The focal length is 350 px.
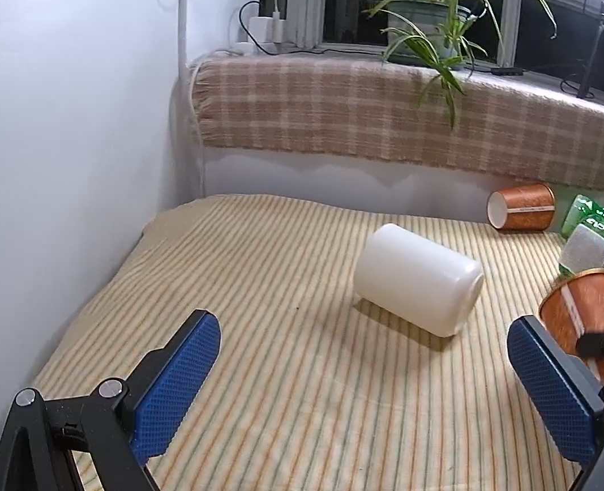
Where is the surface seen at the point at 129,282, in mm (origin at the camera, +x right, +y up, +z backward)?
(-187, -42, -342)

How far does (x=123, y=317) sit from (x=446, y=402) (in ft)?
0.947

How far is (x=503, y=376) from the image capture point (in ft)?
0.776

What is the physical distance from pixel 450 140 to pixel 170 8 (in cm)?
46.3

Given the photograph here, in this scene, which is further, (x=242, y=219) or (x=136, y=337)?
(x=242, y=219)

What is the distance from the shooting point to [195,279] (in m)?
0.352

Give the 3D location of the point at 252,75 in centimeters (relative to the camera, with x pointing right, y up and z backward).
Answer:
(-7.8, 24.2, -45.9)

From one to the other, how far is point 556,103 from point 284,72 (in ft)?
1.287

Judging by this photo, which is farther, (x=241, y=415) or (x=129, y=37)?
(x=129, y=37)

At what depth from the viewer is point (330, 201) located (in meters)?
0.536

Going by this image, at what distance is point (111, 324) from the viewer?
0.290 meters

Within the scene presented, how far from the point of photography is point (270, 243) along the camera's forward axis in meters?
0.411

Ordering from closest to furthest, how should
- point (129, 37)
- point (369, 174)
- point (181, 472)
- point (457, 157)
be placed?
point (181, 472) → point (129, 37) → point (457, 157) → point (369, 174)

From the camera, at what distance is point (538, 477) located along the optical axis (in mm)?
156

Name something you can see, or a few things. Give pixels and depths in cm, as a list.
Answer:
- white jar (416, 287): 26.2 cm

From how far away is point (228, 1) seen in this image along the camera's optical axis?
0.538 metres

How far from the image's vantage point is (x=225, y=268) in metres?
0.371

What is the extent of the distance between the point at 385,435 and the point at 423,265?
134mm
